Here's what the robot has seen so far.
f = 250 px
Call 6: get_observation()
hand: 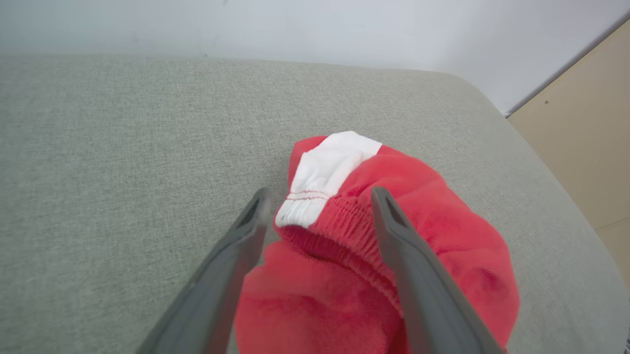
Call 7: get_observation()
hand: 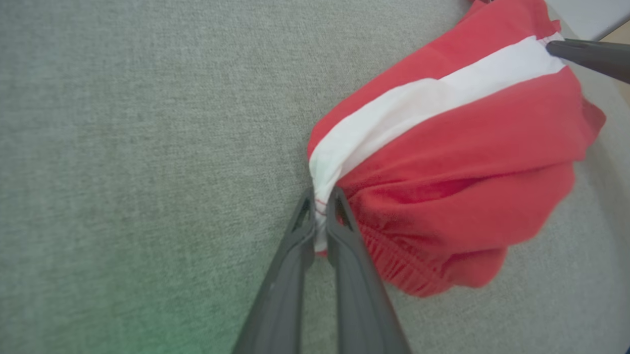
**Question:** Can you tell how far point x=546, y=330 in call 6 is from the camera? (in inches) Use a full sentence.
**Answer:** Point x=546, y=330 in call 6 has a depth from the camera of 8.2 inches.

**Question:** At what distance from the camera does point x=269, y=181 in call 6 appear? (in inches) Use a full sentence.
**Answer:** The distance between the camera and point x=269, y=181 in call 6 comes out to 7.3 inches.

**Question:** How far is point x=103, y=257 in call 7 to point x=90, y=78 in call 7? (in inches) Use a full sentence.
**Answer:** The 3D distance between point x=103, y=257 in call 7 and point x=90, y=78 in call 7 comes to 2.9 inches.

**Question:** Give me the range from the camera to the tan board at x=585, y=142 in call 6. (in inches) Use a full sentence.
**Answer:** From the lens, the tan board at x=585, y=142 in call 6 is about 32.3 inches away.

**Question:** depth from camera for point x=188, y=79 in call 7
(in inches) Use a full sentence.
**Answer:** Point x=188, y=79 in call 7 lies at roughly 4.4 inches from the camera.

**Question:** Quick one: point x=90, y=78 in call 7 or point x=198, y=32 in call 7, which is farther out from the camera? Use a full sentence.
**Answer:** Checking point x=198, y=32 in call 7 against point x=90, y=78 in call 7, the farther from the camera turns out to be point x=198, y=32 in call 7.

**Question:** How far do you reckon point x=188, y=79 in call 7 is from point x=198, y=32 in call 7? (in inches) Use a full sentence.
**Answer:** The distance of point x=188, y=79 in call 7 from point x=198, y=32 in call 7 is about 1.2 inches.

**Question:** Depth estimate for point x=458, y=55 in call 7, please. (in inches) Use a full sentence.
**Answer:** The distance from the camera to point x=458, y=55 in call 7 is 6.7 inches.

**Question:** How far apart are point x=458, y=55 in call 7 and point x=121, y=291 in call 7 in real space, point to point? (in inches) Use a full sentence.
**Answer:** The Euclidean distance from point x=458, y=55 in call 7 to point x=121, y=291 in call 7 measures 8.9 inches.

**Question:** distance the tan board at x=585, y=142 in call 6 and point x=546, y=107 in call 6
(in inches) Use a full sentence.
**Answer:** The tan board at x=585, y=142 in call 6 and point x=546, y=107 in call 6 are 7.8 inches apart.

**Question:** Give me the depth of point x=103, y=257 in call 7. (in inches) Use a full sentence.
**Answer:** The image puts point x=103, y=257 in call 7 at a depth of 3.1 inches.

